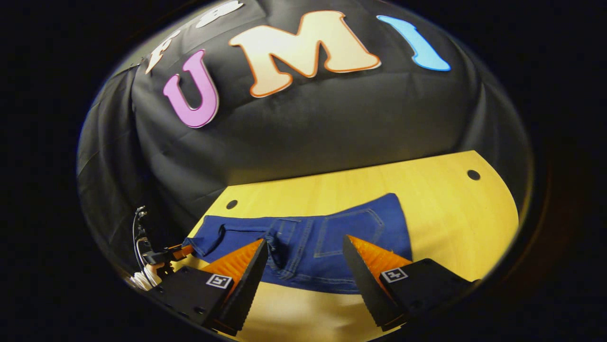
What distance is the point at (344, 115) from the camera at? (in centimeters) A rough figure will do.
Its depth is about 41 cm.
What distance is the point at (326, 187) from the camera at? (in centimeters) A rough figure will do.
Its depth is about 50 cm.
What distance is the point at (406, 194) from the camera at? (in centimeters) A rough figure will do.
Its depth is about 35 cm.
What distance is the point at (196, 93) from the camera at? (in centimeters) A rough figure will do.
Its depth is about 40 cm.
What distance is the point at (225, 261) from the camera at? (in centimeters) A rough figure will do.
Its depth is about 9 cm.
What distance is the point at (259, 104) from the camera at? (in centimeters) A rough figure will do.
Its depth is about 43 cm.
